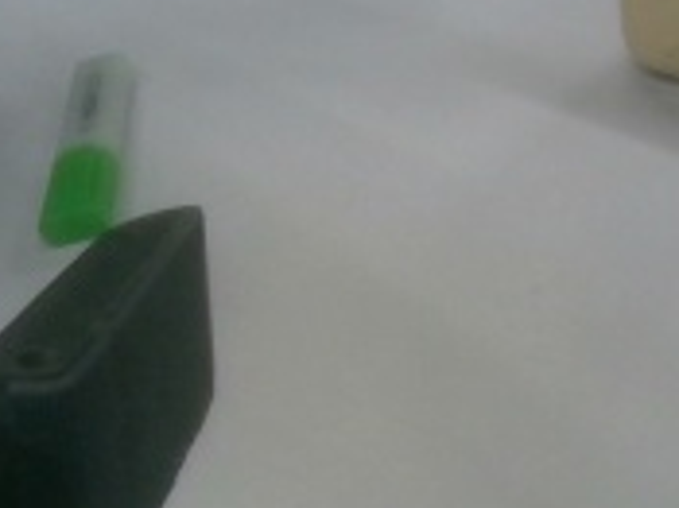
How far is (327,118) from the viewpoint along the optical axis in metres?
0.33

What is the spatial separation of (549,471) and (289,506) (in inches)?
2.46

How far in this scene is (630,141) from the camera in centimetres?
27.7

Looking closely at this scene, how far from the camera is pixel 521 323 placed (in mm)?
231

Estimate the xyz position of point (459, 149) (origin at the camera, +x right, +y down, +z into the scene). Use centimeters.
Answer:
(4.3, -3.7, 29.5)

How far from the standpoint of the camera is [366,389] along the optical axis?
0.23 m

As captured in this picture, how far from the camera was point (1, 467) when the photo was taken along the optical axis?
0.07 meters

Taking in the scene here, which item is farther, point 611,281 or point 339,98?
point 339,98

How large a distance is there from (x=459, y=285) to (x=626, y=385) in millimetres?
58

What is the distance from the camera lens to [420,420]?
0.22 m

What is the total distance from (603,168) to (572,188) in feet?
0.05

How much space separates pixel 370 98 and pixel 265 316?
0.11 m

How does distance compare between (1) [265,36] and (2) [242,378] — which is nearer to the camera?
(2) [242,378]

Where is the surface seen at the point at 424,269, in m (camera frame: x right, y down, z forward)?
(0.026, 0.005, 0.255)

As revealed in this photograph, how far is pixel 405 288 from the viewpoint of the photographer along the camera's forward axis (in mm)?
251

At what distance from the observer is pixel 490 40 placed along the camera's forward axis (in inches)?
13.57

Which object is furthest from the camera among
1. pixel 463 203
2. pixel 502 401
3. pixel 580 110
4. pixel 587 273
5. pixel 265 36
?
pixel 265 36
